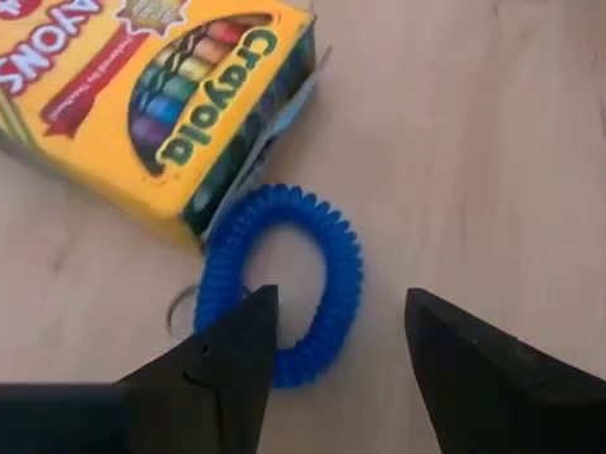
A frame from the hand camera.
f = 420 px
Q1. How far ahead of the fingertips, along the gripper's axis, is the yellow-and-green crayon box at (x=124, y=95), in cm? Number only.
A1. 2.1

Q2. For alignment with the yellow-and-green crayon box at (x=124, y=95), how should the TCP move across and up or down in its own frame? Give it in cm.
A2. left by 6.1 and up by 5.1

